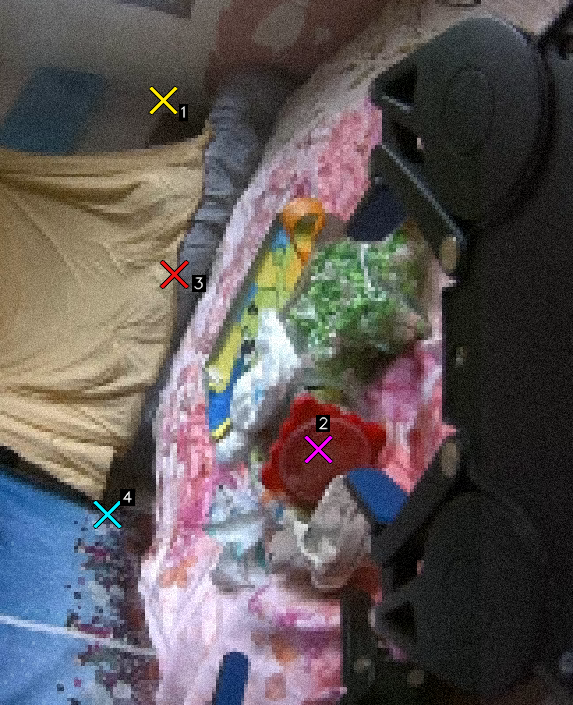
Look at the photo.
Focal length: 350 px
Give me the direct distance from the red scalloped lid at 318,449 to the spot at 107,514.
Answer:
1.386 m
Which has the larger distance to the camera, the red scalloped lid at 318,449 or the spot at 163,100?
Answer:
the spot at 163,100
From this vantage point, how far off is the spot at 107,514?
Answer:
1.182 m
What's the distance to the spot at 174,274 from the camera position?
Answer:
1.194 m
